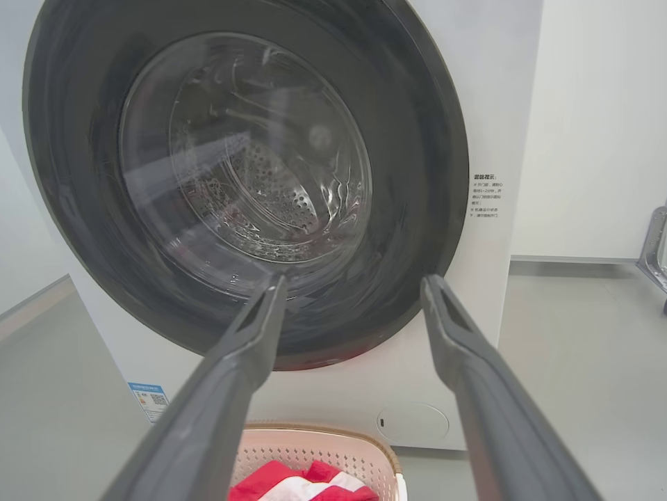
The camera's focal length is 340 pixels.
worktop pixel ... no worktop visible
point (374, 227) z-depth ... 39.3 cm
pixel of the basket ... (346, 442)
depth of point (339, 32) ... 31.8 cm
